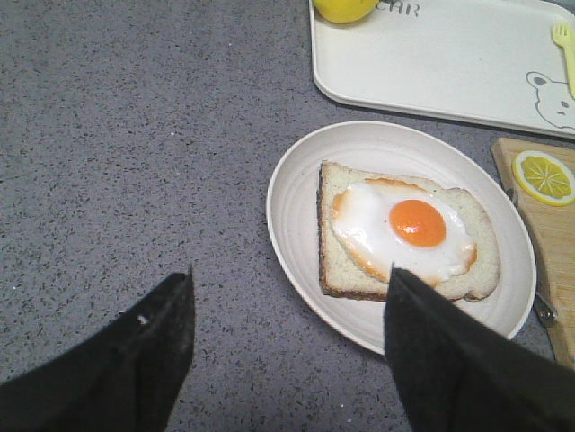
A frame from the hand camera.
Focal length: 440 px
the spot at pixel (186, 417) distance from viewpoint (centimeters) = 23.9
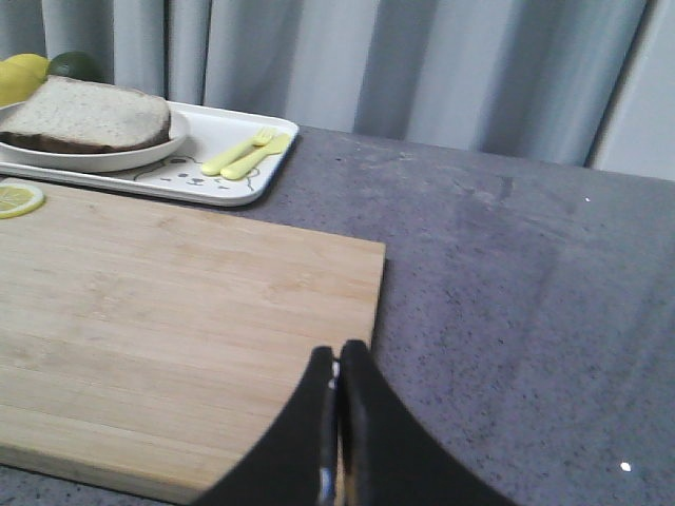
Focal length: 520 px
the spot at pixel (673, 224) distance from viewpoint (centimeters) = 57.0
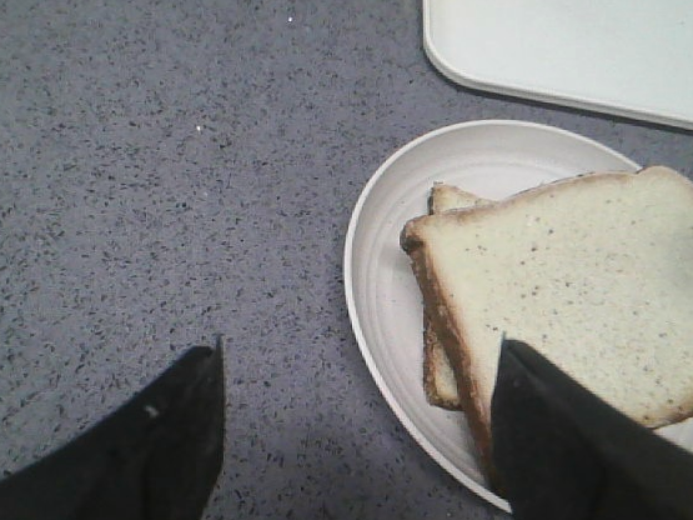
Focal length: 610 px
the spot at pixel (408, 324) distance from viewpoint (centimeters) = 27.8
